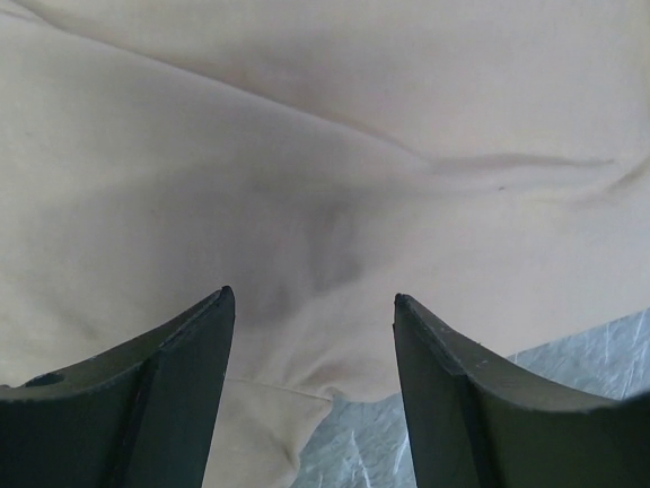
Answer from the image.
Based on this photo, what's the distance between the spot at pixel <352, 226> and the spot at pixel <78, 373> in millimetres? Roughly is fine. 126 mm.
Based on this photo, what's the distance between the spot at pixel <146, 11> and the spot at pixel <63, 206> in millimetres? Roughly is fine. 64 mm.
Based on this photo, what's the distance between the spot at pixel <49, 144> and the spot at pixel <483, 402> in millimetres? Roughly is fine. 135 mm.
How far is the spot at pixel <146, 11> from me, looking through this camera in millimetres? Roughly is fine. 133 mm.
please estimate depth for the spot at pixel <63, 206>
Measure in millimetres. Roughly is fine. 136 mm.
The spot at pixel <352, 226> — depth in millimetres? Roughly is fine. 187 mm.
The spot at pixel <49, 144> farther than the spot at pixel <483, 402> by in millimetres? Roughly is fine. 66 mm.
Estimate the distance between the camera and the spot at pixel <442, 450>. Measure in millimetres. Roughly is fine. 85 mm.
